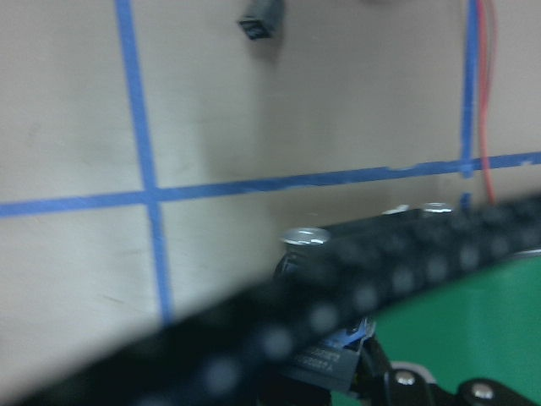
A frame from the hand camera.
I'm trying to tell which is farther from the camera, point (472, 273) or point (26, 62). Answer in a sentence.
Point (26, 62) is farther.
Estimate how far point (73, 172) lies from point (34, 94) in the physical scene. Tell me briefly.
Roughly 5.5 centimetres in a straight line.
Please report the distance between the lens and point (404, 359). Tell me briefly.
Maybe 25.8 centimetres.
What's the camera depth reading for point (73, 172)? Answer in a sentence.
I'd estimate 26.9 centimetres.
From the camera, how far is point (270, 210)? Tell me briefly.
29.4 centimetres from the camera.
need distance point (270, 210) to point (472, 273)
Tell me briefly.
~15.2 centimetres
